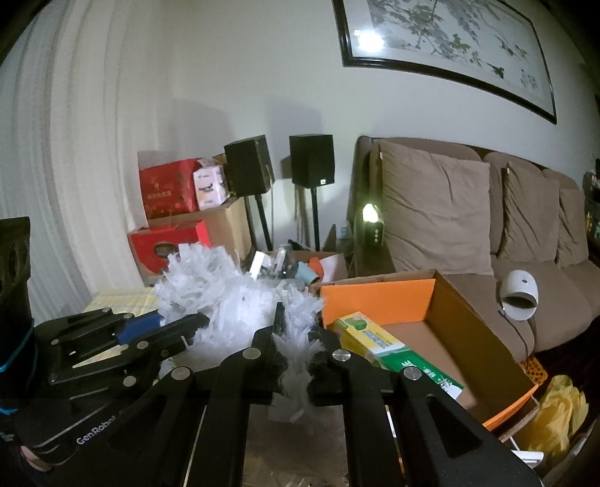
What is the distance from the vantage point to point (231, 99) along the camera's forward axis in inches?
38.03

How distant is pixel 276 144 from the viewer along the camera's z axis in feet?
3.480

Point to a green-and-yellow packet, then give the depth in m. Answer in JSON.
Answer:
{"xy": [378, 345], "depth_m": 0.301}

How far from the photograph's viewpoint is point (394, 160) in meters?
0.801

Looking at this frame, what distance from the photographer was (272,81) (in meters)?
0.914

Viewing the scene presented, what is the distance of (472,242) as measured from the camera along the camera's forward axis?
2.391 ft

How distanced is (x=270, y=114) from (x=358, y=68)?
0.500 meters

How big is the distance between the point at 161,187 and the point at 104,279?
40.5 centimetres

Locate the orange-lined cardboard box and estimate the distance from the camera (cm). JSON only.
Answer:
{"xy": [378, 300], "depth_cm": 38.9}

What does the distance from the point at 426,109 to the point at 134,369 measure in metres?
1.323

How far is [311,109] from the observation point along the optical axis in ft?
3.165

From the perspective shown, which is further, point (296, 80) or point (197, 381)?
point (296, 80)

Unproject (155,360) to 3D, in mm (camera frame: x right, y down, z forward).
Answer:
(-72, 58, 93)

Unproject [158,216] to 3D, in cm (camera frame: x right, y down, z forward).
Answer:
(-54.2, -12.6, 80.1)

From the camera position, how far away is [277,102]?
964mm

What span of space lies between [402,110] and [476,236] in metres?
0.685

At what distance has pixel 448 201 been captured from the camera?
0.749 meters

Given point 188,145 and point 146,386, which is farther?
point 188,145

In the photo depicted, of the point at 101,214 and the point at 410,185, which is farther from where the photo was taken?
the point at 410,185
